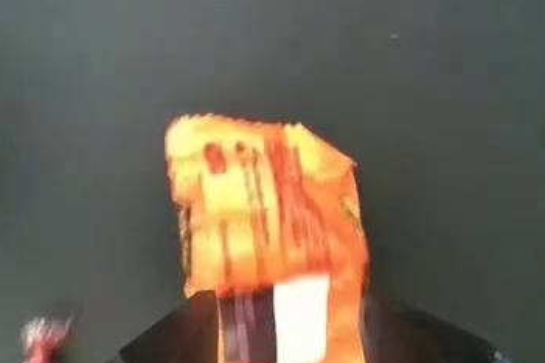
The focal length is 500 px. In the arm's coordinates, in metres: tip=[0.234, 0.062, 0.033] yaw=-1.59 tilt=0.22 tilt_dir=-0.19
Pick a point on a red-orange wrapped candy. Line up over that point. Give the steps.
Red-orange wrapped candy: at (267, 245)
Going straight down, the gripper lands at: (278, 296)
Error right in the picture: about -0.003 m
Error up in the picture: about 0.013 m
Picture right, in the arm's axes = (cos(yaw), sin(yaw)) = (cos(-1.59), sin(-1.59)) = (-0.019, -1.000)
Picture up, in the arm's axes = (-sin(yaw), cos(yaw)) = (1.000, -0.019)
Move = error right * picture right + error up * picture up = -0.003 * (-0.019, -1.000) + 0.013 * (1.000, -0.019) = (0.013, 0.003) m
Target = tip + move = (0.234, 0.062) + (0.013, 0.003) = (0.247, 0.065) m
Distance to move = sqrt(0.013^2 + 0.003^2) = 0.013 m
Lined up before the move (within 0.02 m)? 0.013 < 0.02, so yes
